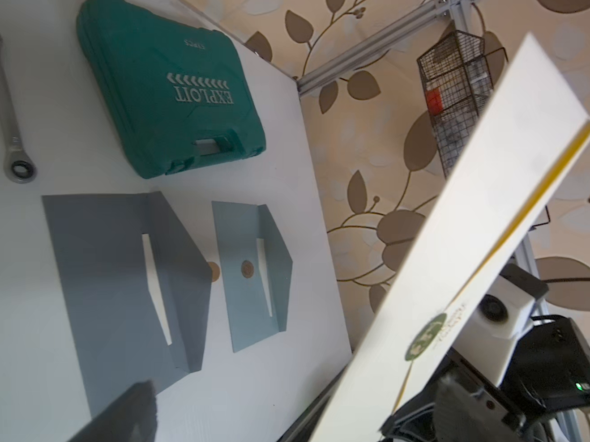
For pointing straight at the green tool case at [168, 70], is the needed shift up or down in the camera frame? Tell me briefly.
Up, toward the green tool case.
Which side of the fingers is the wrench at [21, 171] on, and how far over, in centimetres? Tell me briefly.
25.6 cm left to line up with the wrench.
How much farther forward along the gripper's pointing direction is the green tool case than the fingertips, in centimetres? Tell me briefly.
It's 36.2 cm.
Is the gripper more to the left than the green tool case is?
No.
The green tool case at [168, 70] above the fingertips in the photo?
Yes.
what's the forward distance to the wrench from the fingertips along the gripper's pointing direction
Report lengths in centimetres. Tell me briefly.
20.9 cm more.
